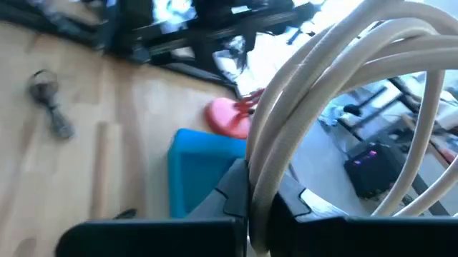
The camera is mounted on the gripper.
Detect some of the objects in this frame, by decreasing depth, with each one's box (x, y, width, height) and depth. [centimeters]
1. small black object: [344, 104, 18, 12]; 352.5 cm
2. red round object: [205, 98, 45, 41]; 64.3 cm
3. blue plastic bin: [167, 128, 79, 90]; 53.3 cm
4. small black object: [28, 70, 46, 69]; 43.4 cm
5. small black object: [114, 208, 23, 11]; 38.3 cm

